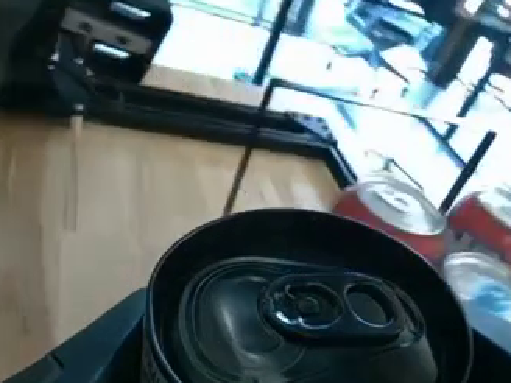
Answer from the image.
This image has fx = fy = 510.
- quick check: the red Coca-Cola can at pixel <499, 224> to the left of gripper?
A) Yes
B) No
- B
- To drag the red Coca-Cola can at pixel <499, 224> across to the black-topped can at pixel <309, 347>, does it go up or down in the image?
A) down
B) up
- A
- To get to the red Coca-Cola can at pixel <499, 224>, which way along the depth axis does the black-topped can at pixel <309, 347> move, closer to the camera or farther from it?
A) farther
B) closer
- A
